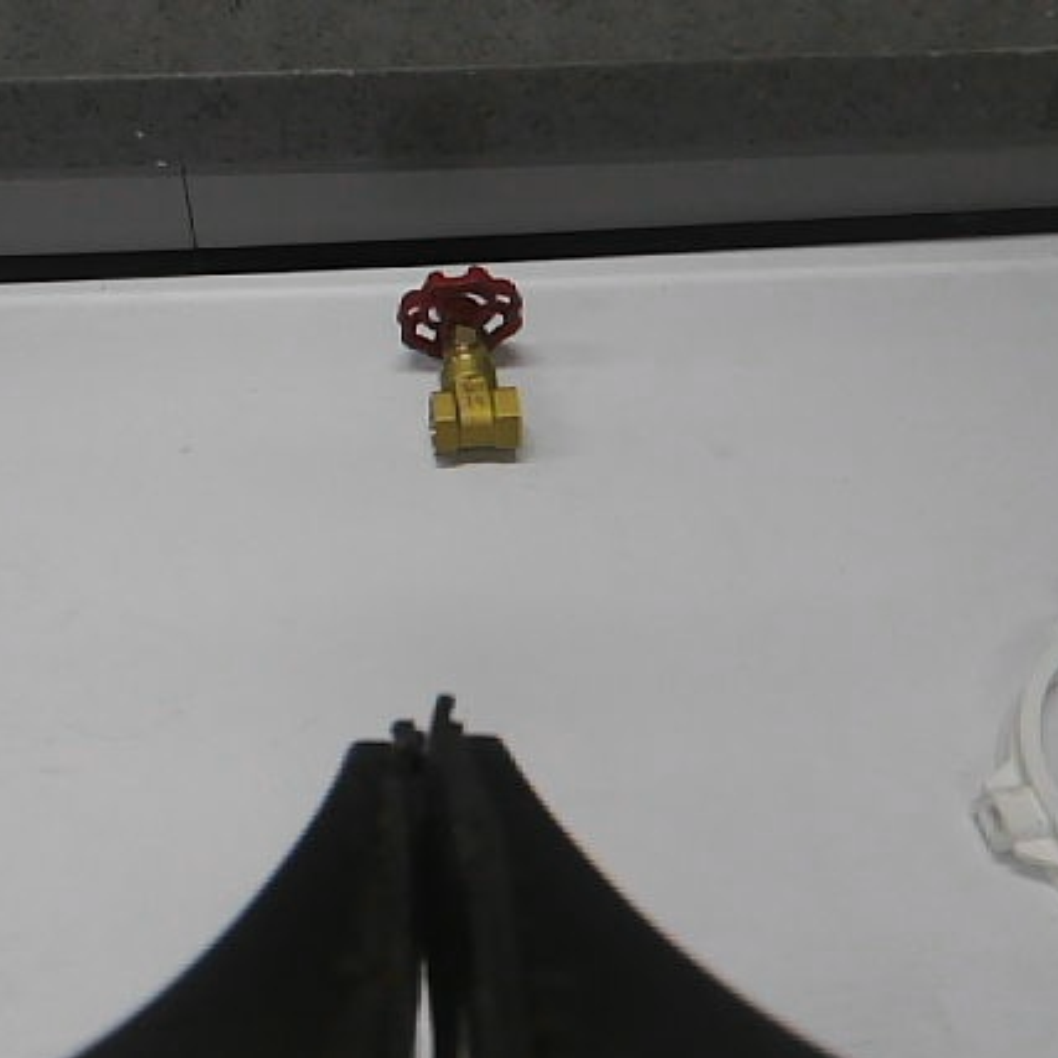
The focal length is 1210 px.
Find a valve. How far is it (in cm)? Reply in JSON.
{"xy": [462, 315], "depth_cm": 49.1}
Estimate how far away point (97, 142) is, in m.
0.503
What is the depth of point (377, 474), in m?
0.474
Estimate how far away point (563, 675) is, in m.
0.409
